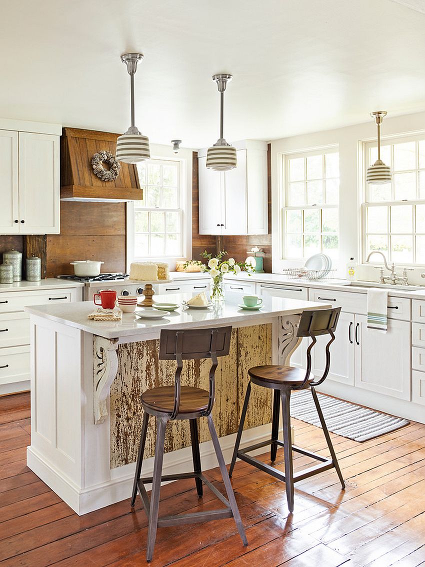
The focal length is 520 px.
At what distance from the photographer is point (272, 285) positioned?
547 cm

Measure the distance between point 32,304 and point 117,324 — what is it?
254cm

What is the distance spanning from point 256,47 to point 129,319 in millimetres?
1754

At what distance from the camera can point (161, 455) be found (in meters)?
2.46

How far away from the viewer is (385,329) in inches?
171

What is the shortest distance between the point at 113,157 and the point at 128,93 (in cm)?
160

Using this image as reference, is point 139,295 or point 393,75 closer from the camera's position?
point 393,75

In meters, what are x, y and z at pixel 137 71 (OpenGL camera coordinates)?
(-0.50, 1.41, -3.49)

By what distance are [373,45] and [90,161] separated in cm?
327

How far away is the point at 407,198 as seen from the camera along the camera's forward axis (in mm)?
4977

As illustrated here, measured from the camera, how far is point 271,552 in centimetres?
242

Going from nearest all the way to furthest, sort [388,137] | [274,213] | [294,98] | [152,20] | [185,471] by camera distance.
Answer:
1. [152,20]
2. [185,471]
3. [294,98]
4. [388,137]
5. [274,213]

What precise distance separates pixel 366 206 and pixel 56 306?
3.38 m

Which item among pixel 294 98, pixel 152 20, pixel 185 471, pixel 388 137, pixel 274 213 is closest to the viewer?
pixel 152 20

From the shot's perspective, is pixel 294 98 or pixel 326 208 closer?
pixel 294 98

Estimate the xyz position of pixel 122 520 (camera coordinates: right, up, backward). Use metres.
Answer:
(-0.46, -1.22, -2.69)

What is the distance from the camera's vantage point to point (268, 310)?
3.24m

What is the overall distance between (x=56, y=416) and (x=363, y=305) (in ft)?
9.08

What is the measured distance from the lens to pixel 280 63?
3350 millimetres

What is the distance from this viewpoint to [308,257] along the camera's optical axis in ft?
19.7

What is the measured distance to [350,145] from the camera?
5.34 meters

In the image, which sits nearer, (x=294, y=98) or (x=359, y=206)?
(x=294, y=98)

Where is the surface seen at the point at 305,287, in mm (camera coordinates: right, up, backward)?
(911, -42, -5105)
